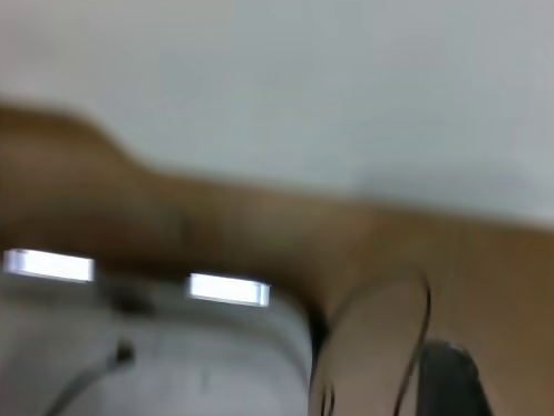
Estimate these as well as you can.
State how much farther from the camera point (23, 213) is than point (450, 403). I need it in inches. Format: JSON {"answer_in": 17.4}
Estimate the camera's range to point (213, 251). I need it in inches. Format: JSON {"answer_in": 21.2}
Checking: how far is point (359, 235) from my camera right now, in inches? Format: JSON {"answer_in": 20.6}
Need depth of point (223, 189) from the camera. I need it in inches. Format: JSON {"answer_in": 20.7}
